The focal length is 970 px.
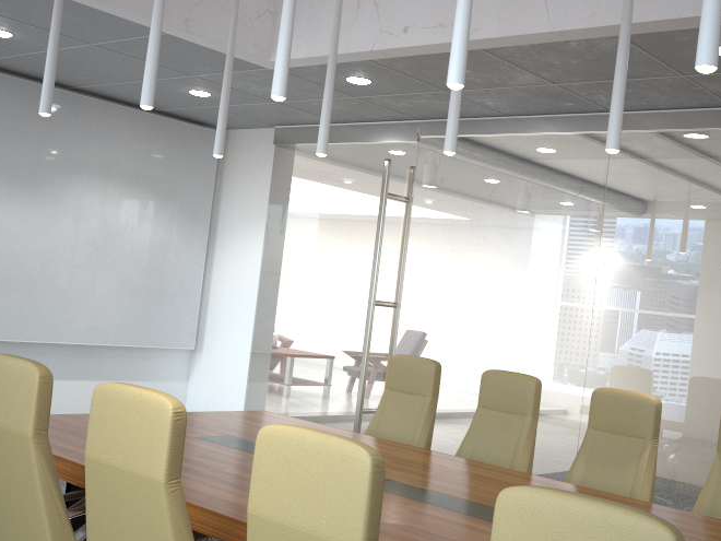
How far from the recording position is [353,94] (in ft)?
27.5

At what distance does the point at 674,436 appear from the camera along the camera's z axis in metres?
7.28

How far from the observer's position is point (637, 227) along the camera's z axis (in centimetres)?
764

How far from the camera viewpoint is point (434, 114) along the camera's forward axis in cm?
881

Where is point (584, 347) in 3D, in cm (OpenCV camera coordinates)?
(183, 62, 784)

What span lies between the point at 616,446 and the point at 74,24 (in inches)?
188

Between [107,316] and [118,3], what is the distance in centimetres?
436

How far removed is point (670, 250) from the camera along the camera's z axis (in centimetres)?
745

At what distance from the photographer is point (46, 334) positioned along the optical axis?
9529 millimetres

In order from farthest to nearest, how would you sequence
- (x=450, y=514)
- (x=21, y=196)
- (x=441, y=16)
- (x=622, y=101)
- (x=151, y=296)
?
1. (x=151, y=296)
2. (x=21, y=196)
3. (x=441, y=16)
4. (x=622, y=101)
5. (x=450, y=514)

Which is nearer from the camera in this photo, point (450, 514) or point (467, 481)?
point (450, 514)

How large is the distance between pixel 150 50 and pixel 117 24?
205 centimetres

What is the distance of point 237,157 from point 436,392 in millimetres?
5157

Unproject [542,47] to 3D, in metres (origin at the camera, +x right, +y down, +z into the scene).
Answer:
(1.17, -1.43, 6.21)

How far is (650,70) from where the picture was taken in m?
6.45

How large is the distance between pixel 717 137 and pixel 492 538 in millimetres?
5867

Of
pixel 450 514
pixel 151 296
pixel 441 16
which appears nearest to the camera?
pixel 450 514

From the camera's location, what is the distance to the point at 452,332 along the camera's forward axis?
8.73 meters

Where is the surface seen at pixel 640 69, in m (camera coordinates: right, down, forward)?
(1.88, -1.35, 6.45)

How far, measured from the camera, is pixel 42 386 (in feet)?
11.5

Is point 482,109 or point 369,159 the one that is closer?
point 482,109

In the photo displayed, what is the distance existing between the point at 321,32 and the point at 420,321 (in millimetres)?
3030

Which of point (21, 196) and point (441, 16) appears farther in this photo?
point (21, 196)
